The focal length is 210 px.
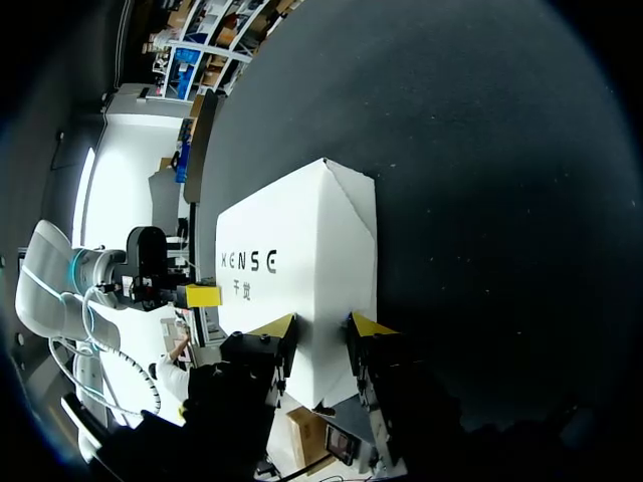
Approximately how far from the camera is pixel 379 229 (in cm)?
12.1

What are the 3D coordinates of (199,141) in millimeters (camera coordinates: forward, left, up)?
(1553, 1150, 927)

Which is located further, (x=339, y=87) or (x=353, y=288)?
(x=339, y=87)

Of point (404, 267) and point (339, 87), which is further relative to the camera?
point (339, 87)

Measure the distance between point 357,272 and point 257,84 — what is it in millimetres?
406

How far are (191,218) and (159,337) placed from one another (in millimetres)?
2594

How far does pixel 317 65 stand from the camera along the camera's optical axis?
0.17 meters

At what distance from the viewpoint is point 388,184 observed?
0.12 metres

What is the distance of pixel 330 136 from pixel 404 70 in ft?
0.26

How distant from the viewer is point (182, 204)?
88.89 inches

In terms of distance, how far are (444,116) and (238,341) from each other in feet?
0.49

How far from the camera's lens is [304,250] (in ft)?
0.35

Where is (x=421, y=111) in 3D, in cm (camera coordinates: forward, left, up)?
(9.7, -5.6, 7.5)

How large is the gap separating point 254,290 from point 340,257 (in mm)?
78

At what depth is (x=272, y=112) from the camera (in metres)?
0.24

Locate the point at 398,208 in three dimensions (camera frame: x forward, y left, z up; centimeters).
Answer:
(11.2, -4.1, 1.8)

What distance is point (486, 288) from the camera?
2.88 inches

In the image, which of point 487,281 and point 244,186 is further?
point 244,186

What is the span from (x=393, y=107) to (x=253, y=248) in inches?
5.44

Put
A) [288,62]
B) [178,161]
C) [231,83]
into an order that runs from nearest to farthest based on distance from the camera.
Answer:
[288,62]
[178,161]
[231,83]

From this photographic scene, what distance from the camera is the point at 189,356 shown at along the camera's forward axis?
7.410ft

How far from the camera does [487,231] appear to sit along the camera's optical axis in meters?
0.07

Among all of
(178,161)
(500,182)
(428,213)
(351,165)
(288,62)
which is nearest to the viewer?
(500,182)
